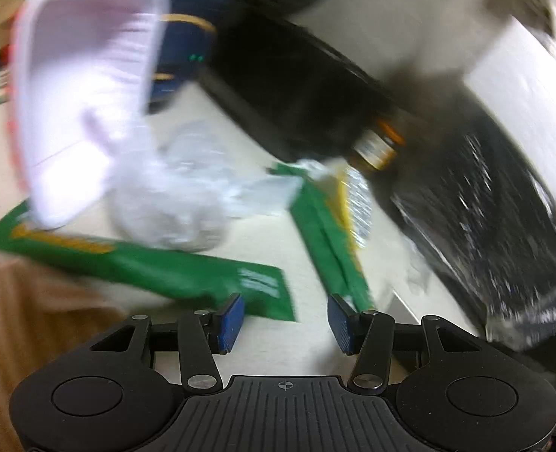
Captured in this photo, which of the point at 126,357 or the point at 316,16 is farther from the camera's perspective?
the point at 316,16

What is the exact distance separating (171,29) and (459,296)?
635 mm

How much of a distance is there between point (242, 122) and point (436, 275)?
17.75 inches

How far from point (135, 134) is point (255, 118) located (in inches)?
8.93

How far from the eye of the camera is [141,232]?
19.3cm

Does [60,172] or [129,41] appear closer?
[129,41]

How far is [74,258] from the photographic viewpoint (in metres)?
0.144

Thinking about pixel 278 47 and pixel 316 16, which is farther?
pixel 316 16

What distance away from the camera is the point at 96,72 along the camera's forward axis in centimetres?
17.6

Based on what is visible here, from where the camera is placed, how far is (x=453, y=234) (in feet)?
1.398

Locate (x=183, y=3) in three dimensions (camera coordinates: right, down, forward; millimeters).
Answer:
(-94, -217, 198)

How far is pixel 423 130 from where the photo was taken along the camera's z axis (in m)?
0.550

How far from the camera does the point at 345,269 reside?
0.945 feet

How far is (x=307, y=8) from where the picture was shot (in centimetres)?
47.5

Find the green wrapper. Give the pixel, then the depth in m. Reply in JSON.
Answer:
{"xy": [141, 262], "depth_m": 0.168}

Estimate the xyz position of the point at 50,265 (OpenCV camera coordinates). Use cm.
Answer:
(-15.4, 2.6, 14.1)

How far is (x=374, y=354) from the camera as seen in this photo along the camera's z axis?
0.071 meters

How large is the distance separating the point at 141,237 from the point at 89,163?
9.9cm
